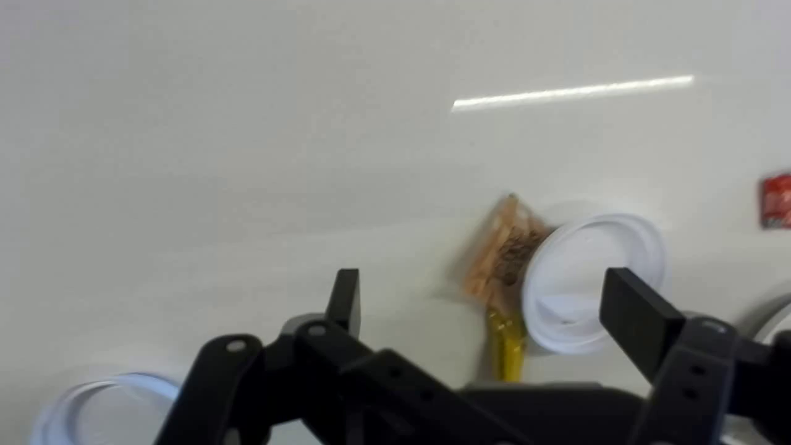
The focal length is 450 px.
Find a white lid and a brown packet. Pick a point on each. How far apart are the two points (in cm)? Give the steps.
White lid: at (613, 240), depth ≈ 27.5 cm
Brown packet: at (495, 274), depth ≈ 25.8 cm
Offset across the image ≈ 7.7 cm
Depth offset = 27.5 − 25.8 = 1.7 cm
Total distance = √(offset across the image² + depth offset²) = √(7.7² + 1.7²) = 7.9 cm
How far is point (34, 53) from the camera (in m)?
0.21
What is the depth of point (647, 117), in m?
0.26
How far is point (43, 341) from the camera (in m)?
0.25
